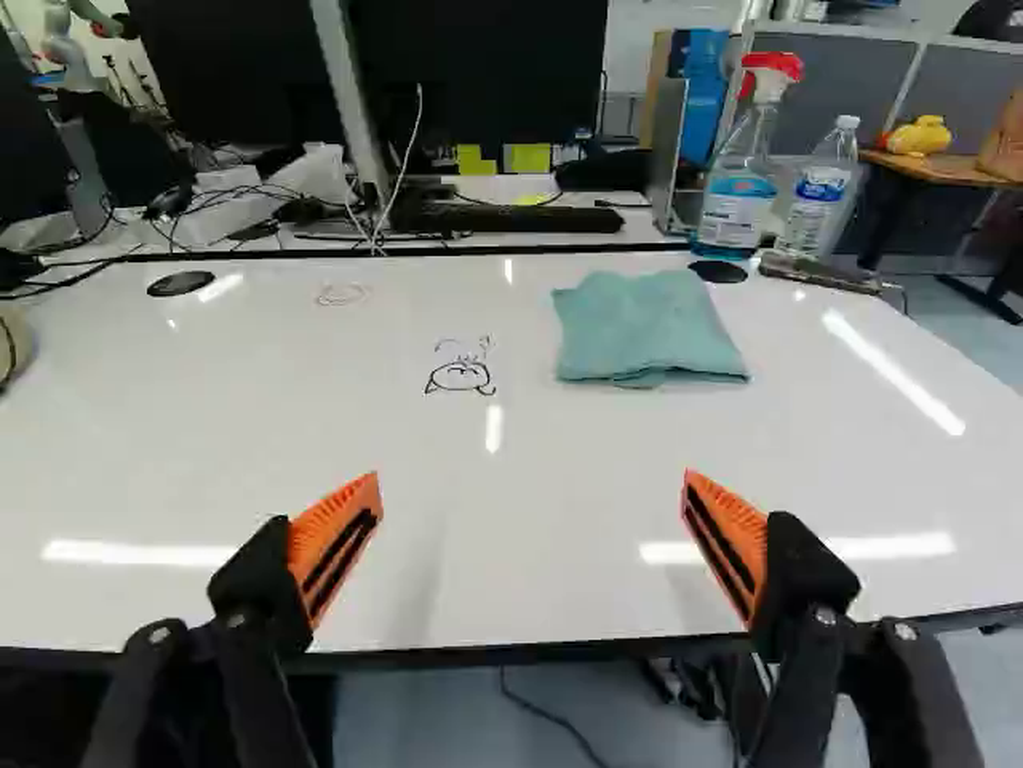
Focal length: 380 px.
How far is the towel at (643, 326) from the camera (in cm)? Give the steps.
Actual span ≈ 18.6 cm
Edges: (562, 329), (723, 325)
Apparent span = √((723 − 562)² + (329 − 325)²) = 161 px
Distance = focal length × actual span / apparent span = 380 × 18.6 / 161 = 43.9 cm
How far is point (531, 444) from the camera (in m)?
0.319
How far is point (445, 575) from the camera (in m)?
0.234
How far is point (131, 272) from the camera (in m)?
0.609
